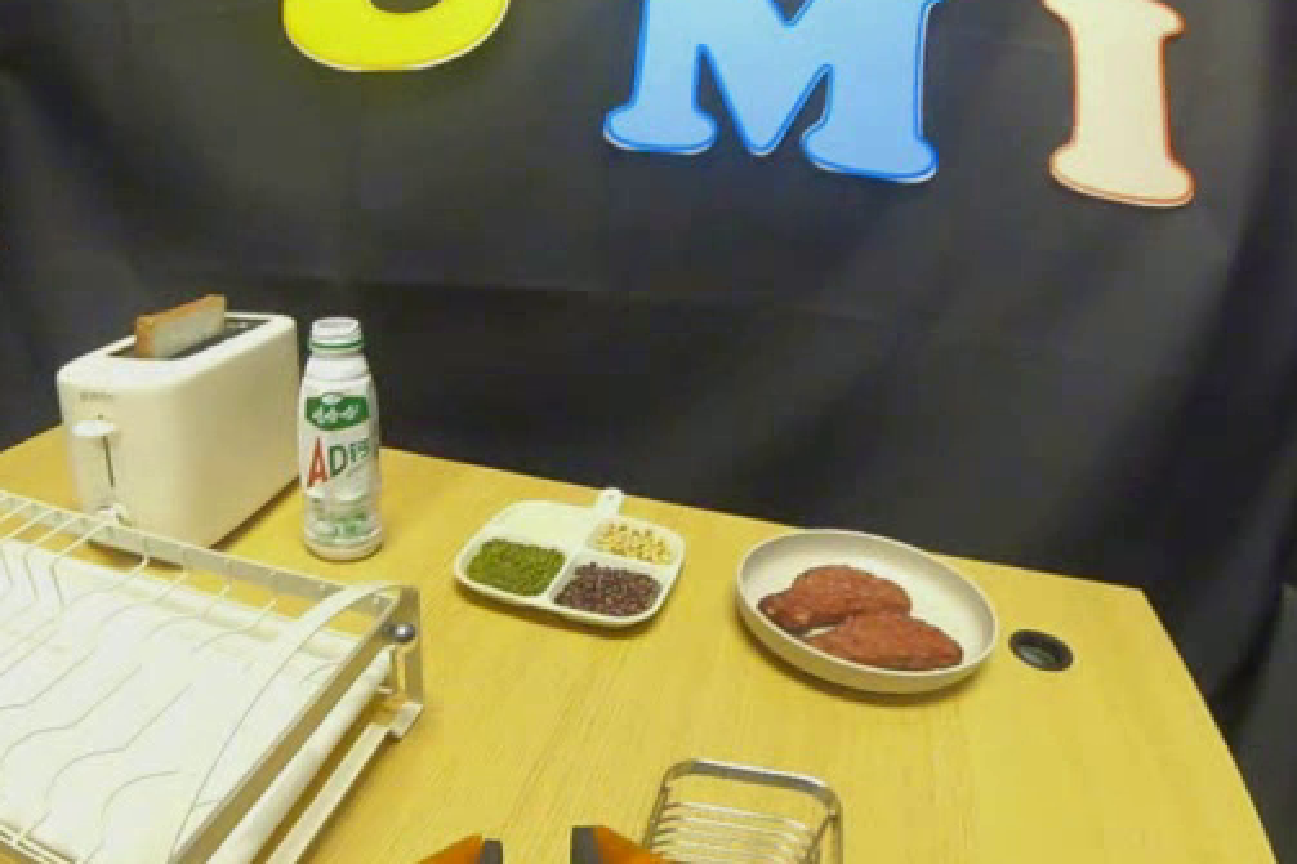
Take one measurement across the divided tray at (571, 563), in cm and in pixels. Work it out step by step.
Actual size ~ 16.6 cm
Opposite edges: (480, 528), (677, 580)
Size in pixels = sqrt((677 - 480)**2 + (580 - 528)**2) = 204 px
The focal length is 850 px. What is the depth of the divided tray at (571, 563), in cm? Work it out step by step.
Depth = focal length * actual size / size in pixels = 850 * 16.6 / 204 = 69.2 cm
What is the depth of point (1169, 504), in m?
0.75
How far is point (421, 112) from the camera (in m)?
0.78
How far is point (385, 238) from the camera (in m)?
0.85
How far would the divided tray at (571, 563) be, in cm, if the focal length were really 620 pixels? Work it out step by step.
Depth = focal length * actual size / size in pixels = 620 * 16.6 / 204 = 50.5 cm
